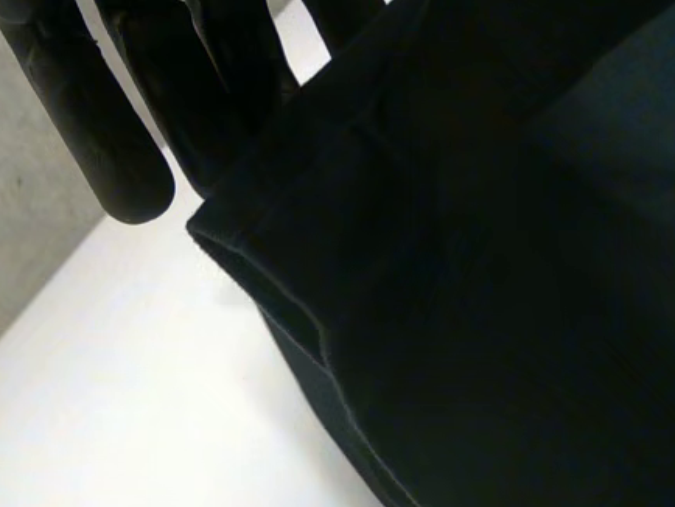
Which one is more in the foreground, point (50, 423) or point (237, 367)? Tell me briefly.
Of point (237, 367) and point (50, 423), the one nearer the lens is point (237, 367).
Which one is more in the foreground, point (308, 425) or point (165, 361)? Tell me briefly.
Of point (165, 361) and point (308, 425), the one nearer the lens is point (308, 425).
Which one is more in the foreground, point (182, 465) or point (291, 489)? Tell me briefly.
Of point (291, 489) and point (182, 465), the one nearer the lens is point (291, 489).
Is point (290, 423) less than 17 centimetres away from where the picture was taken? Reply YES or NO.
NO
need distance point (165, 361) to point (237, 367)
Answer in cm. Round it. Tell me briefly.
Point (237, 367) lies at a distance from point (165, 361) of about 8 centimetres.
